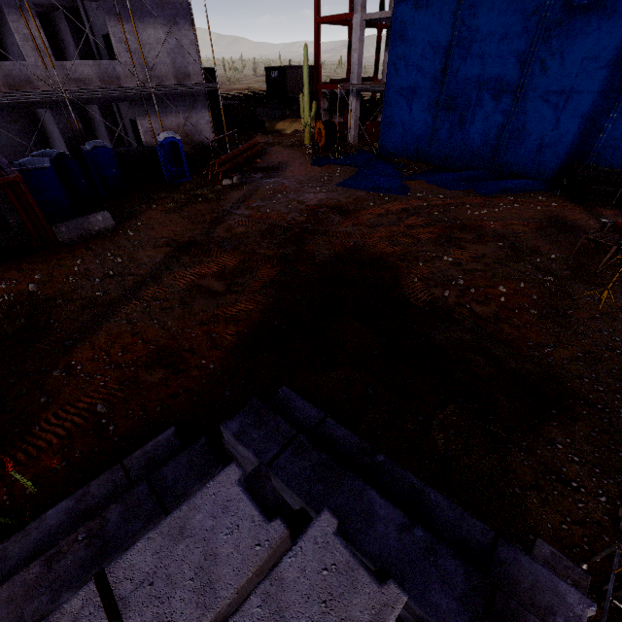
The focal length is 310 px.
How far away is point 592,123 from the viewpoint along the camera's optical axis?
46.5 ft

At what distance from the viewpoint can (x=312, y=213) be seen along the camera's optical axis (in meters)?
14.0

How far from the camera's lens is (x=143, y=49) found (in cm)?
1672

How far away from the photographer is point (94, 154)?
15.0 m

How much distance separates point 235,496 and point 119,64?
22276mm

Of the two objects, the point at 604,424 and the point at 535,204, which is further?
the point at 535,204

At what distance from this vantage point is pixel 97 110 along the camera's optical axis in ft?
74.4

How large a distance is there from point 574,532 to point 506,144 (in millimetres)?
18602

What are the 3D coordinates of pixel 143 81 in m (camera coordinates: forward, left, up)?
(17.31, 9.33, 12.80)

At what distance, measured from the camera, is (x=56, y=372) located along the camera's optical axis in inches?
265

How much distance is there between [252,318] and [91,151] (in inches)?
536

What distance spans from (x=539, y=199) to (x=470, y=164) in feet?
17.1

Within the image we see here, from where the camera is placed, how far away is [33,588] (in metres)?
3.38

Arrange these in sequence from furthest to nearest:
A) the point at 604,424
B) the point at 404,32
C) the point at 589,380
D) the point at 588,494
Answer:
the point at 404,32
the point at 589,380
the point at 604,424
the point at 588,494

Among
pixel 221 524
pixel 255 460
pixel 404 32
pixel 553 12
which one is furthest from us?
pixel 404 32

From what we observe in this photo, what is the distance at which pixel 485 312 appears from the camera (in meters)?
8.16

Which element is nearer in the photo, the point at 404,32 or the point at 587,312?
the point at 587,312

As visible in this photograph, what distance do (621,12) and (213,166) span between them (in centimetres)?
1906

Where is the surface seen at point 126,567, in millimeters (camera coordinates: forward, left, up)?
(1706, 1010, -1405)

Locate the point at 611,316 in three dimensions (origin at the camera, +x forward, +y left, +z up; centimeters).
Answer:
(805, -778, -14)

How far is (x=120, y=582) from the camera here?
1655 mm

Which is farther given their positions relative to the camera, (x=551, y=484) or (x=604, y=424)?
(x=604, y=424)

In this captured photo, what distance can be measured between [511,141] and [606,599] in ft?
64.0
